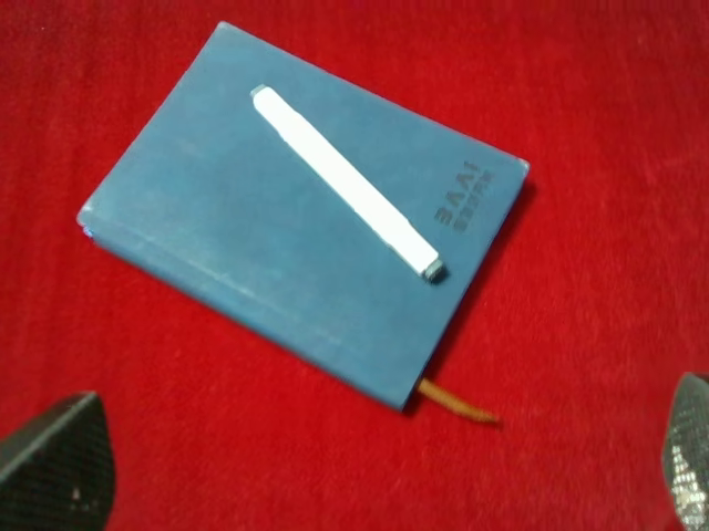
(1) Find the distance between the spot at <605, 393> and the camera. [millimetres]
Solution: 351 millimetres
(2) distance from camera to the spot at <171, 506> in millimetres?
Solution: 338 millimetres
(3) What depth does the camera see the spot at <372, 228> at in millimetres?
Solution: 370 millimetres
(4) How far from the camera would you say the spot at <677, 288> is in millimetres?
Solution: 372 millimetres
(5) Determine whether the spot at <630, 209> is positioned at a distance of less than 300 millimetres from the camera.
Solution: no
